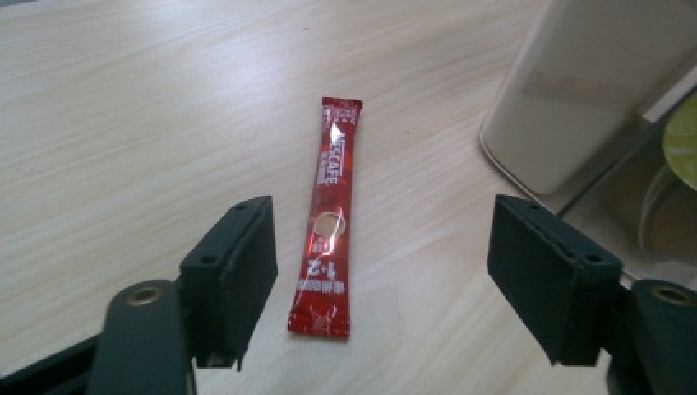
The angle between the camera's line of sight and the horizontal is 54 degrees.
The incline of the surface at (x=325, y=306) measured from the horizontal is 8 degrees.
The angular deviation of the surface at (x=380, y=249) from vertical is 90 degrees.
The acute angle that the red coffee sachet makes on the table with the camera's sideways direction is 87 degrees.
